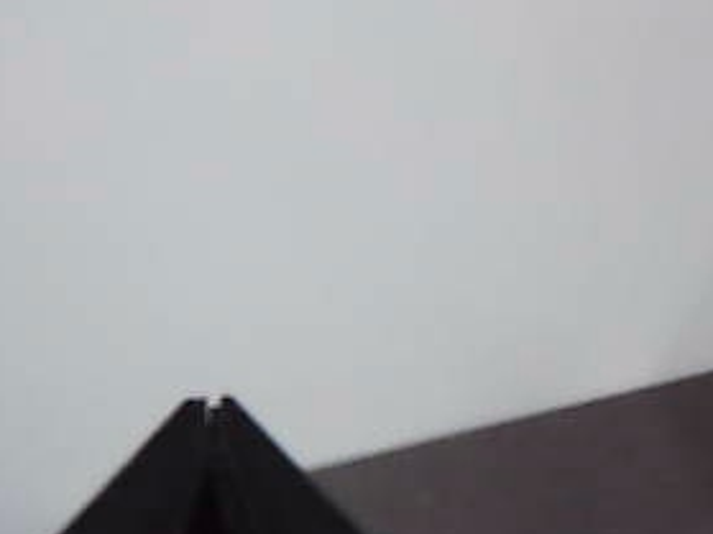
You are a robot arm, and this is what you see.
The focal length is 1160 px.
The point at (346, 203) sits 0.850 m from the camera.
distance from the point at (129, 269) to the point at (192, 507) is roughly 0.768 m
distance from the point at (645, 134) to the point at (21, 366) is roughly 0.491 m
